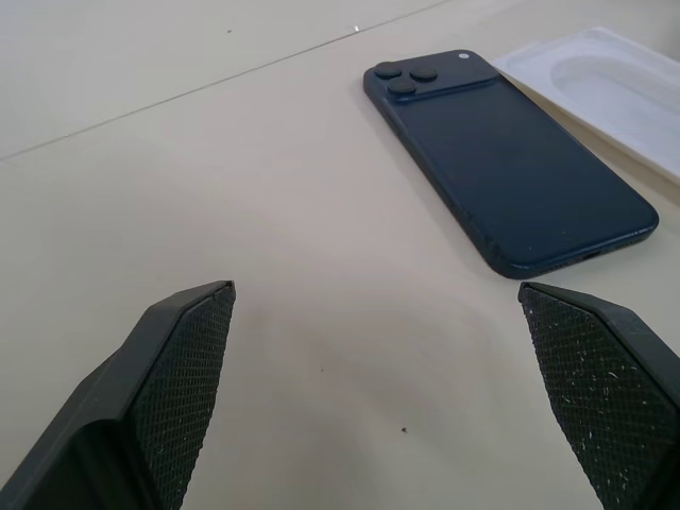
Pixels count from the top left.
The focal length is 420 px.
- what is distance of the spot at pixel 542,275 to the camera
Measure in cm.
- approx. 14.7 cm
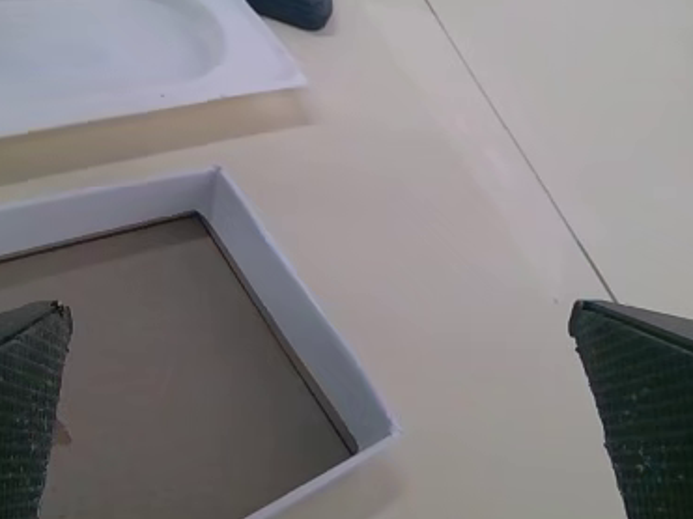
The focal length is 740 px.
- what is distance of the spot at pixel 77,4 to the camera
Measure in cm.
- approx. 26.8 cm
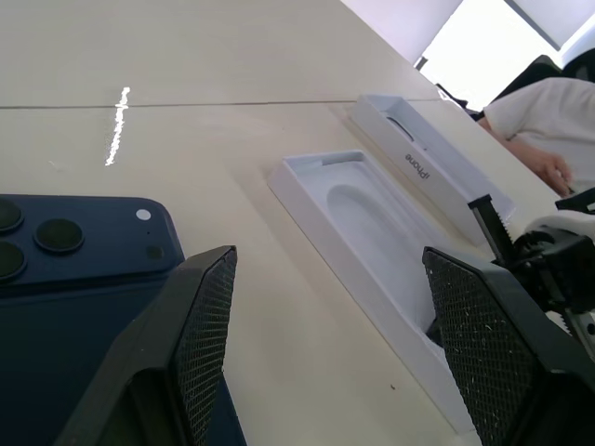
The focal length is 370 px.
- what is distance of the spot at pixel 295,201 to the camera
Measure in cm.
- approx. 25.2 cm
